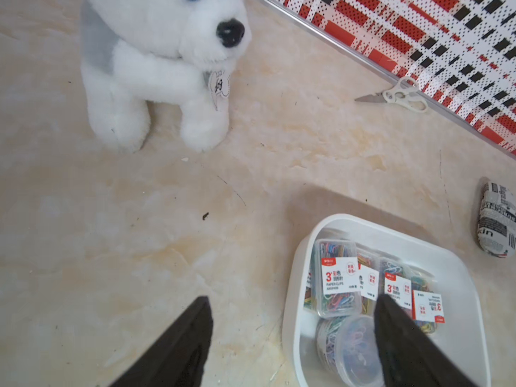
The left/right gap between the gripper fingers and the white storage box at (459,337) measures 20.8 cm right.
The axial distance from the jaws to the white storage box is 11.5 cm.
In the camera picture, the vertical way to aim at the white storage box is down.
